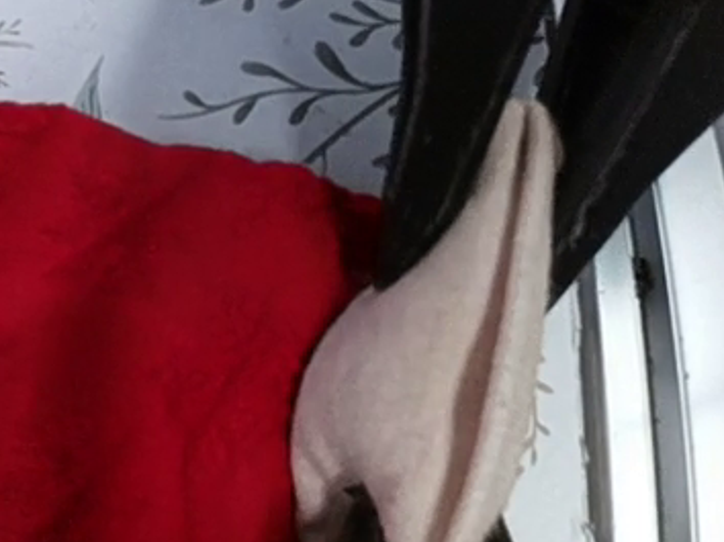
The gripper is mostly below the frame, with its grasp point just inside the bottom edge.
how much do we shift the wrist sideways to center the fingers on the red knit @ (50,318)
(Unit: inches)
Answer: Roughly 2.2 inches left for the red knit @ (50,318).
How far is the red knit @ (50,318) beyond where the jaws currently end, along the gripper axis? (Unit: inches)
Answer: 0.4 inches forward.
Please tell me if, in the camera image, the end effector must shift up or down to be aimed at the red knit @ (50,318).
Answer: It's up.
